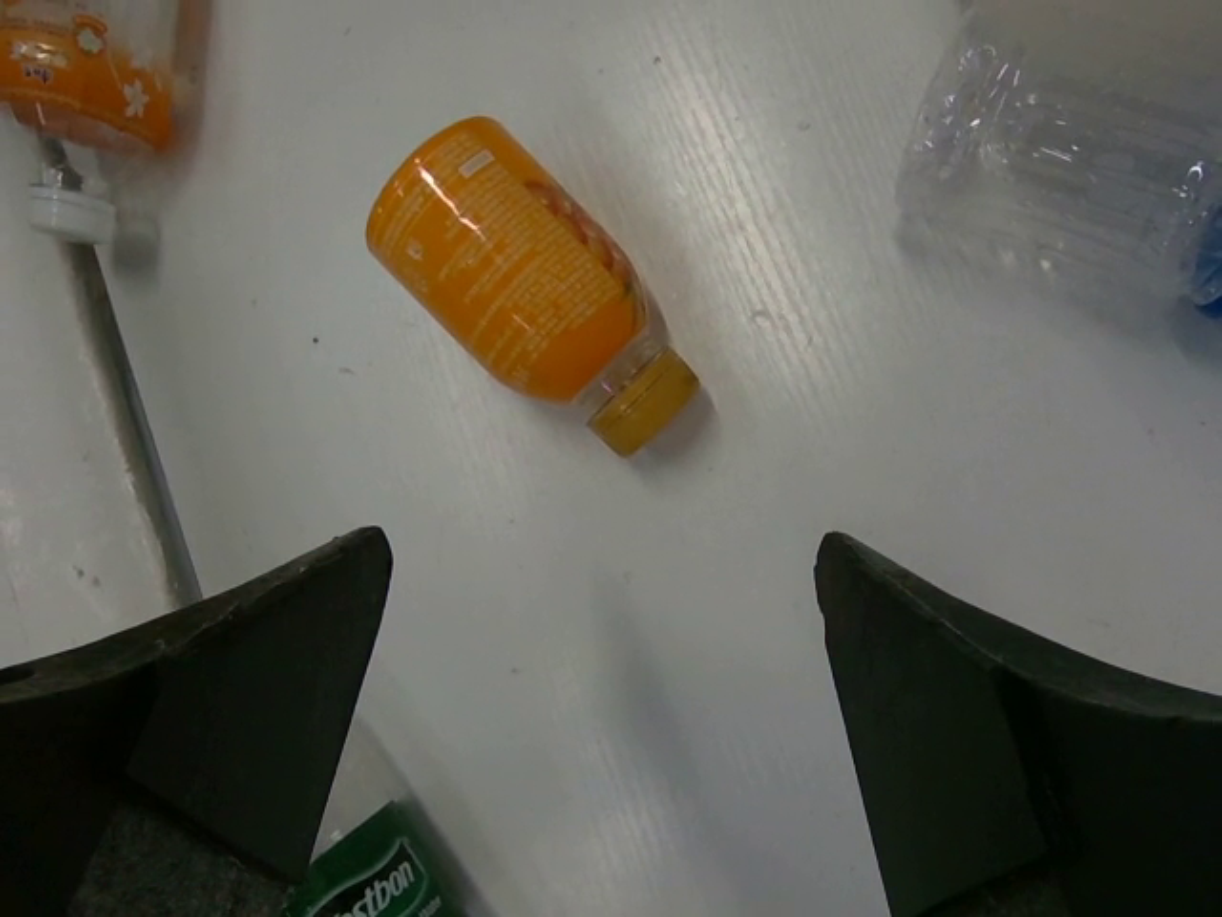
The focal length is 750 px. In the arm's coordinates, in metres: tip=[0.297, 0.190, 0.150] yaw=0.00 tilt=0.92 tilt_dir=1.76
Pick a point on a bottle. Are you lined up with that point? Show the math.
Bottle: at (478, 230)
Going straight down, the gripper lands at: (701, 515)
Gap right in the picture ≈ -0.058 m
Gap up in the picture ≈ 0.089 m
Picture right, in the arm's axes = (cos(yaw), sin(yaw)) = (cos(0.00), sin(0.00)) = (1.000, 0.000)
Picture up, in the arm's axes = (-sin(yaw), cos(yaw)) = (0.000, 1.000)
Move = gap right × picture right + gap up × picture up = -0.058 × (1.000, 0.000) + 0.089 × (0.000, 1.000) = (-0.058, 0.089) m
New position = tip + move = (0.297, 0.190) + (-0.058, 0.089) = (0.239, 0.279) m
Length of the move = √((-0.058)² + 0.089²) = 0.106 m
Lined up (within 0.02 m)? 0.106 ≥ 0.02, so no
